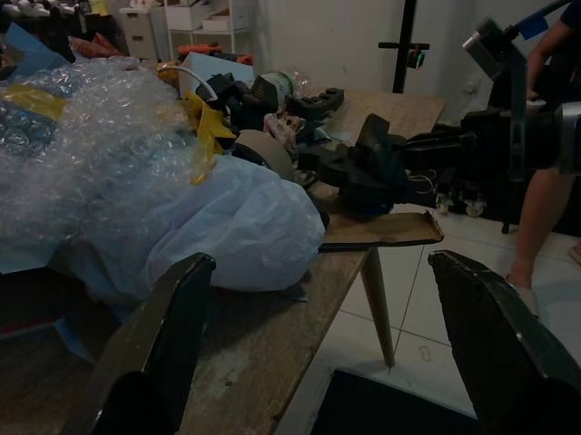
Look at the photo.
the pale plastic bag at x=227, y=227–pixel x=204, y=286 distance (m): 0.11
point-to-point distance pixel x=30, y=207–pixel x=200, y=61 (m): 0.42
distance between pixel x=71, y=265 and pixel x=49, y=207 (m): 0.04
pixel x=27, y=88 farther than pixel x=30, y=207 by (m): 0.04
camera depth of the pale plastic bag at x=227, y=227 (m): 0.21
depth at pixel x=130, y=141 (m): 0.19
